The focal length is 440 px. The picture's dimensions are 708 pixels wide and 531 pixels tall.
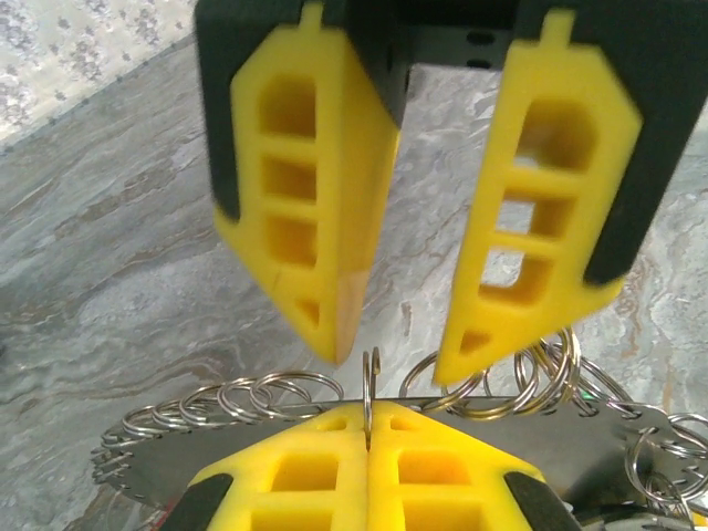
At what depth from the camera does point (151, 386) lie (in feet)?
0.809

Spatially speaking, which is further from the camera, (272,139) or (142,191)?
(142,191)

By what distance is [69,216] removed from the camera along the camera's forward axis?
1.246ft

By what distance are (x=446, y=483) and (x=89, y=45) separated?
700 millimetres

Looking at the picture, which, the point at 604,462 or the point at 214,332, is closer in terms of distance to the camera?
the point at 604,462

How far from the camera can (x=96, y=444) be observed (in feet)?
0.746

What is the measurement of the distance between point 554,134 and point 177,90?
1.863 feet

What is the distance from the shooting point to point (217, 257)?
31.2 centimetres

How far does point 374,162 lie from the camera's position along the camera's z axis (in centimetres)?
9.4

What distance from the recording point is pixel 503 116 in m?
0.062

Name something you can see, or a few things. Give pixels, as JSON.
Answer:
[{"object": "keyring", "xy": [288, 385]}]

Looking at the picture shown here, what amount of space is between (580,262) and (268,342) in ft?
0.695

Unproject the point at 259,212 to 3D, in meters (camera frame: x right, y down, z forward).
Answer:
(-0.018, -0.010, 0.079)

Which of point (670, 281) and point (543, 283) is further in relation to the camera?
point (670, 281)

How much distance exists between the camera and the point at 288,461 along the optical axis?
71 millimetres

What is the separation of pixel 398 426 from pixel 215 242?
0.274m

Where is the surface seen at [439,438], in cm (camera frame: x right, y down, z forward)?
(1.4, 2.9, 7.3)

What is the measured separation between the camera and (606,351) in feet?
0.716
